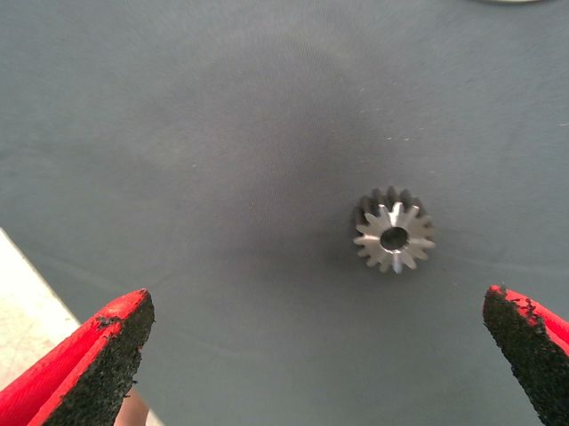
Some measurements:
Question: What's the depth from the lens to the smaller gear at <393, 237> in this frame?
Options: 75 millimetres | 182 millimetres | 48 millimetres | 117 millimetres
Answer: 182 millimetres

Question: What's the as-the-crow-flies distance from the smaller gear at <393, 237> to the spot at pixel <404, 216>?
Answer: 14 millimetres

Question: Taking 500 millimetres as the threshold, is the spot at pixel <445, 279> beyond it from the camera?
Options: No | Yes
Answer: No

